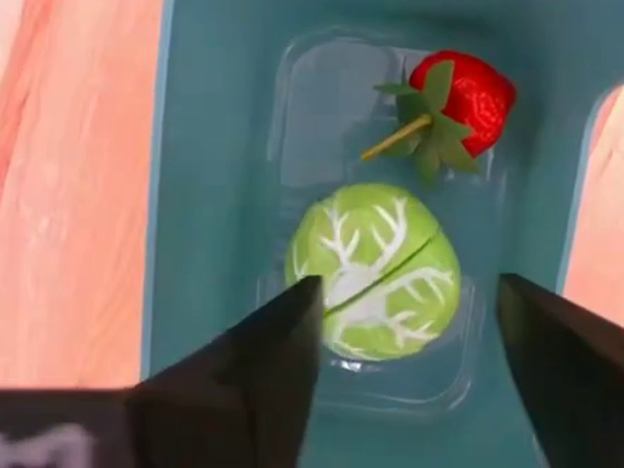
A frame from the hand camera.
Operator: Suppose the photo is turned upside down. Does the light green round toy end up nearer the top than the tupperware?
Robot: yes
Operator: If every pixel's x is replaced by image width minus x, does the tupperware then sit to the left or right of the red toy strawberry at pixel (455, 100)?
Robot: right
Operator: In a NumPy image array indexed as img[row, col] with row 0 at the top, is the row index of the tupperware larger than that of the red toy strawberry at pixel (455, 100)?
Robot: no
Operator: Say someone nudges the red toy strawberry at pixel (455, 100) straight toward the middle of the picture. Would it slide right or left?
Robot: left
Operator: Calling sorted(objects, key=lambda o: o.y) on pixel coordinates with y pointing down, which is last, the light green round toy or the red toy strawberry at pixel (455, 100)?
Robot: the light green round toy
